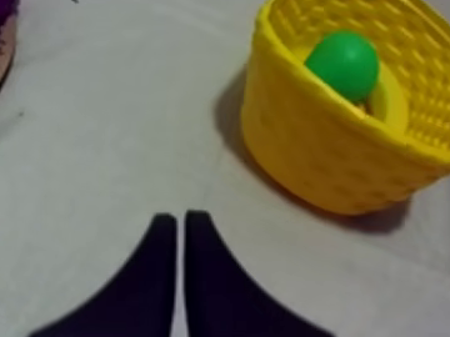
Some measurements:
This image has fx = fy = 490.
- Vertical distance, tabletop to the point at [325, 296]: 0 millimetres.
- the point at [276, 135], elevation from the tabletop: 45 millimetres.
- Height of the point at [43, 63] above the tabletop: 0 millimetres.
